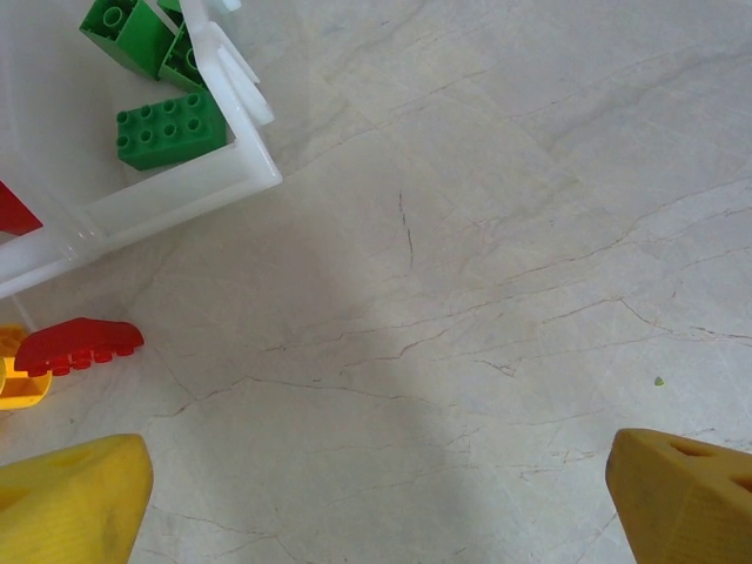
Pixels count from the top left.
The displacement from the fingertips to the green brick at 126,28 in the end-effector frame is 14.5 centimetres left, 8.8 centimetres up and 23.7 centimetres forward.
